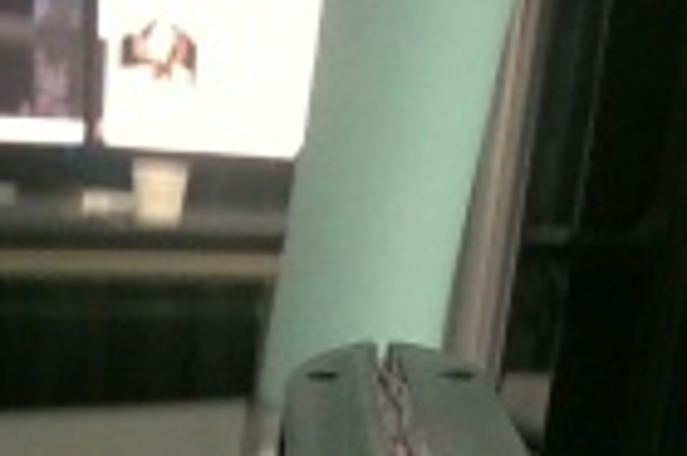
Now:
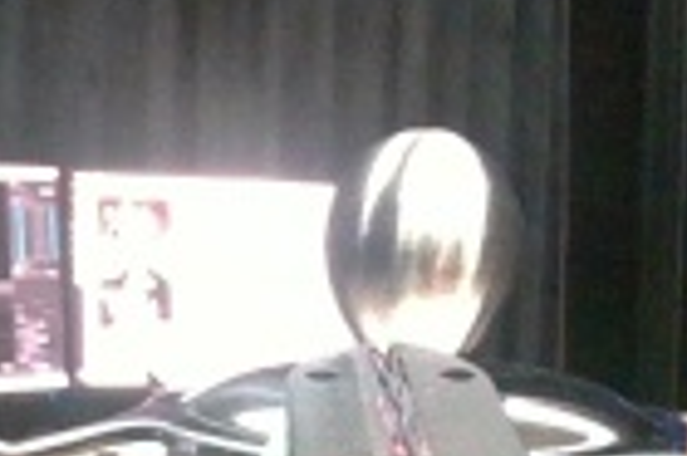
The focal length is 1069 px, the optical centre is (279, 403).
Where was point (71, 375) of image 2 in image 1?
[89, 127]
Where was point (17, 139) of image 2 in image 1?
out of view
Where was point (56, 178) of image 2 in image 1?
out of view
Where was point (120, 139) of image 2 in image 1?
out of view
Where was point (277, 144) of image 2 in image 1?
out of view
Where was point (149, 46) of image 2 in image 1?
out of view
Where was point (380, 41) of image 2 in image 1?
out of view
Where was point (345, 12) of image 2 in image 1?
out of view
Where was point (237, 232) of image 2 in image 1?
out of view
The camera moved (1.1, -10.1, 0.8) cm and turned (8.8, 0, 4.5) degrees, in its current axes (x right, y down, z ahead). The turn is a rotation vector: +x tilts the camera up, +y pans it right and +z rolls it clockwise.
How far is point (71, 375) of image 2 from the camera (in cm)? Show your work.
Same point in image 1: (89, 127)
Lens distortion: small
Corrected for the turn = (89, 127) rotated by (-8.8, 0, -4.5) degrees = (80, 312)
Disparity in y = 312 - 375 = -63 px
Pixels from centre = 312 - 403 = -91 px
Depth = (focal length × move down - pixels from centre × move ahead) / disparity = (1069 × (-10.1) - (-91) × 0.8) / (-63) = (-10796.9 - (-72.8)) / (-63) = -10724.1 / (-63) = 170.2 cm
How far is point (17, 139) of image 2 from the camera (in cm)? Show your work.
Same point in image 1: out of view, so can't triangulate
Depth by eye ≈ 195.3 cm
